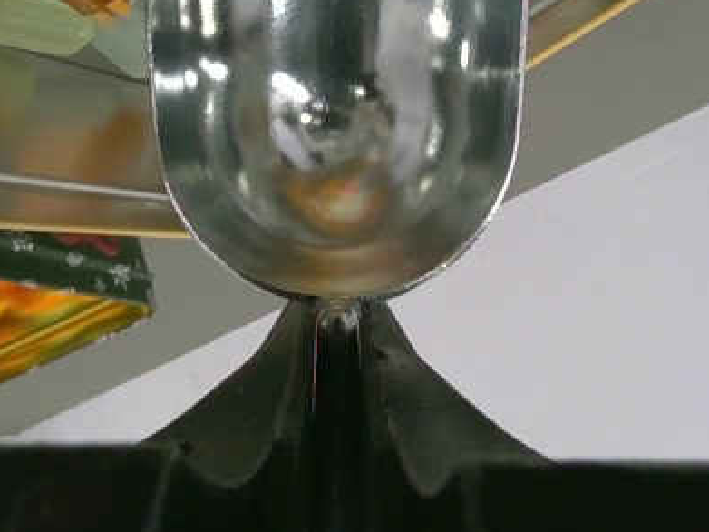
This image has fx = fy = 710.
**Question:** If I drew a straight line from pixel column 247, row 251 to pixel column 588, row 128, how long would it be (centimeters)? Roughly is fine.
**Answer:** Around 35 cm

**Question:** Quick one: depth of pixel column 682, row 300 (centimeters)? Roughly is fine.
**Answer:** Around 47 cm

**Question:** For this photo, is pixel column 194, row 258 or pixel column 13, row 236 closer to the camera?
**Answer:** Pixel column 13, row 236

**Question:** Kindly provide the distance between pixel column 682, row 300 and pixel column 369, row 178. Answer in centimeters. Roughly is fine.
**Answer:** Around 41 cm

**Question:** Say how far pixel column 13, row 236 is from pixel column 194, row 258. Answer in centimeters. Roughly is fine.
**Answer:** Around 19 cm

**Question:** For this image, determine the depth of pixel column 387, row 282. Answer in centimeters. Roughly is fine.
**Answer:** Around 12 cm

